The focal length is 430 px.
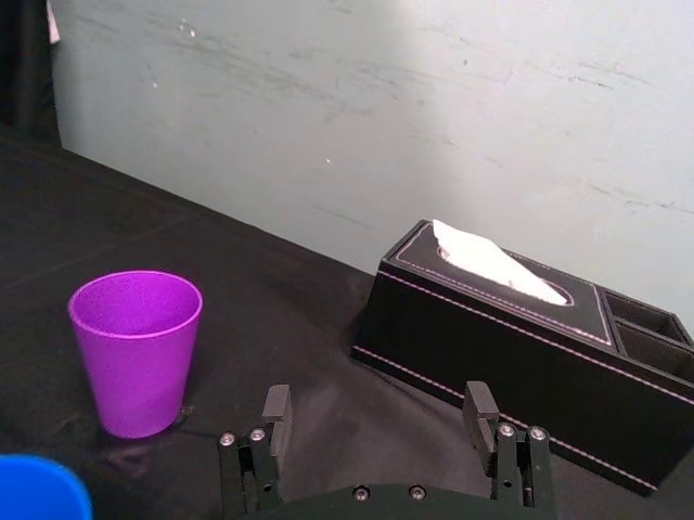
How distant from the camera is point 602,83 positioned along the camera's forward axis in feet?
1.833

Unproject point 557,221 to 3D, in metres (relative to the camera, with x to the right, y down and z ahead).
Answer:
(0.308, -0.068, 0.635)

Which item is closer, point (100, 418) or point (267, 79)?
point (100, 418)

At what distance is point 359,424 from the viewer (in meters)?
0.295

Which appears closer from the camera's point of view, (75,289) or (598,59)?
(75,289)

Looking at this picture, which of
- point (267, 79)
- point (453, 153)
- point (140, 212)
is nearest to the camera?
point (140, 212)

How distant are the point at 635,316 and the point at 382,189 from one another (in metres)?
0.441

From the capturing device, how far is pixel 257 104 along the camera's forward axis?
0.760m

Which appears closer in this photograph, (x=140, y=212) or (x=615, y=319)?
(x=615, y=319)

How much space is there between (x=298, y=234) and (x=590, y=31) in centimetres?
54.7

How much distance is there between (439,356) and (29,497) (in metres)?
0.253

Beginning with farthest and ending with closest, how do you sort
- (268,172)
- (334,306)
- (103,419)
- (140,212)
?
(268,172) > (140,212) > (334,306) > (103,419)

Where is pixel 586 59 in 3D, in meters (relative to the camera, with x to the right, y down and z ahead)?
(0.309, -0.274, 0.557)

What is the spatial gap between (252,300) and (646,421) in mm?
317

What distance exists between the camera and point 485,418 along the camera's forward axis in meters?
0.161

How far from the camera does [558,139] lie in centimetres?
59.9

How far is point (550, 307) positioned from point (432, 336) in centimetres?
9.0

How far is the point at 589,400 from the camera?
0.290 meters

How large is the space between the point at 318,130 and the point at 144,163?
421mm

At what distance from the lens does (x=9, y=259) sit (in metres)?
0.360

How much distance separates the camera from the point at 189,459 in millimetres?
241

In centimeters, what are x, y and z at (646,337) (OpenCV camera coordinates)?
(22.4, 5.3, 32.0)

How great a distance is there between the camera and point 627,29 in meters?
0.531
